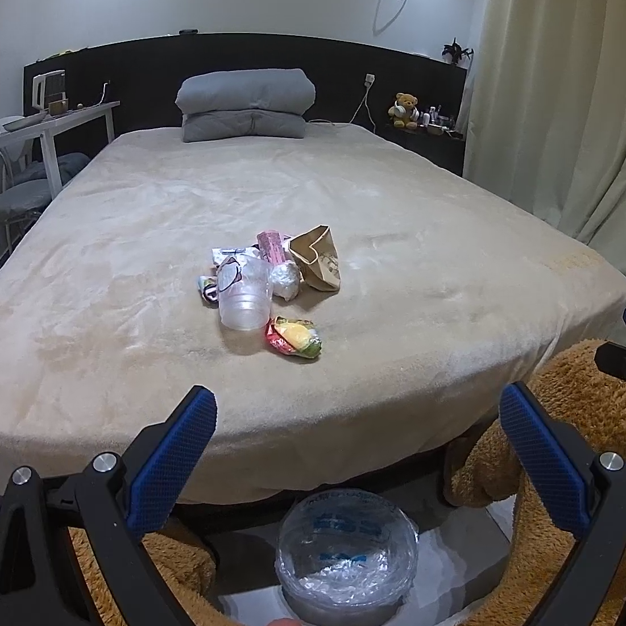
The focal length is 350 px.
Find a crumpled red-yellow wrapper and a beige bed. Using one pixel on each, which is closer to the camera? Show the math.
Crumpled red-yellow wrapper: pixel (295, 338), depth ≈ 41.1 cm
Beige bed: pixel (416, 231), depth ≈ 73.6 cm
Compare the depths: 41.1 < 73.6
Closer to the camera: crumpled red-yellow wrapper
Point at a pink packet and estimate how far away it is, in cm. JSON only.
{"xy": [271, 247], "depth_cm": 50.3}
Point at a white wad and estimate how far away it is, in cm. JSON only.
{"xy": [285, 275], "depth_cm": 45.9}
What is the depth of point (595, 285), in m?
0.673
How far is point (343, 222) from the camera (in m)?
0.724
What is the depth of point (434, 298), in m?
0.538
